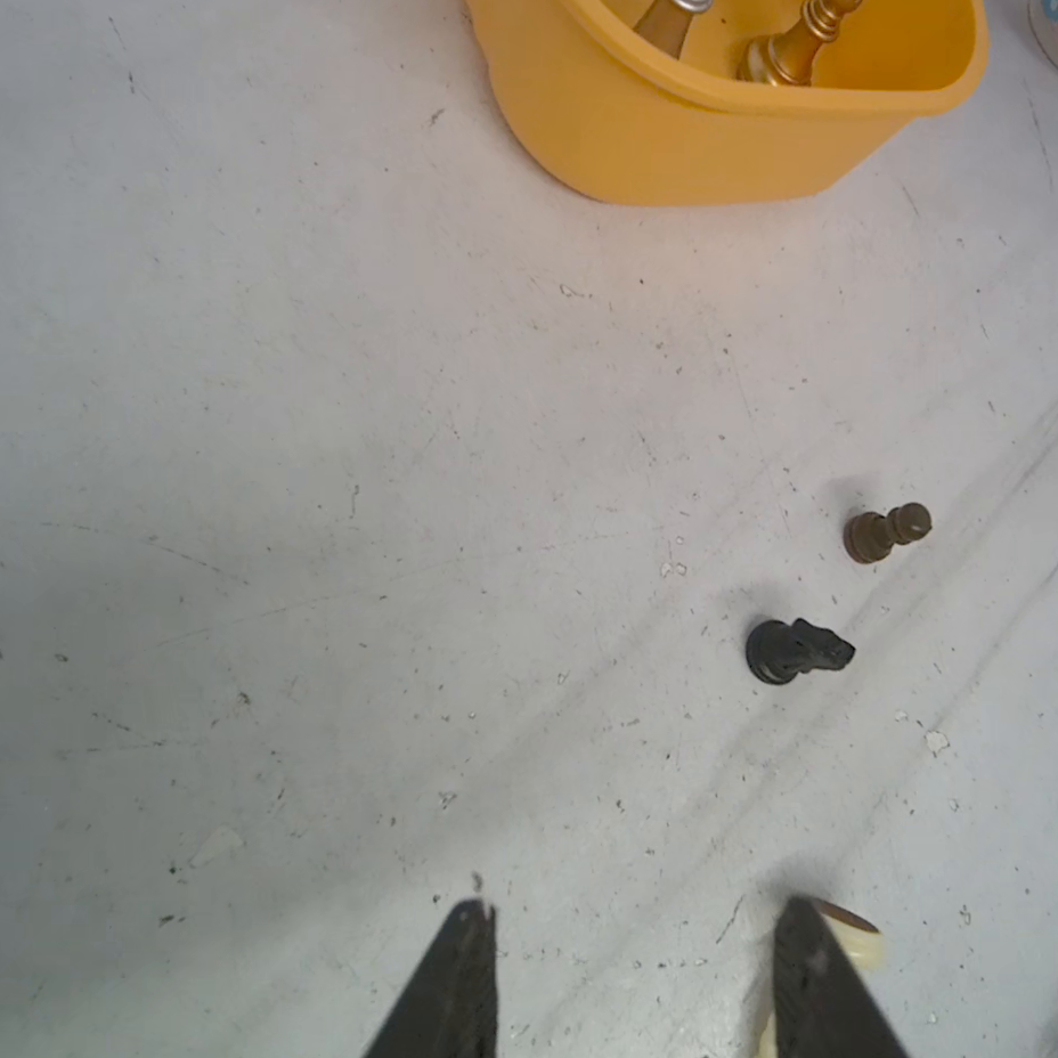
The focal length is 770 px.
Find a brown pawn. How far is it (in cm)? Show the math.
Pixel: (872, 530)
Edge pixels: (847, 548), (926, 508)
Size in the image = √((926 - 847)² + (548 - 508)²) = 89 px
Physical size ≈ 2.6 cm
Distance from the camera = focal length · physical size / size in the image = 770 · 2.6 / 89 = 22.5 cm
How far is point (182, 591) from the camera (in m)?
0.17
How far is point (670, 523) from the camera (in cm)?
22.5
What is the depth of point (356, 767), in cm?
17.4
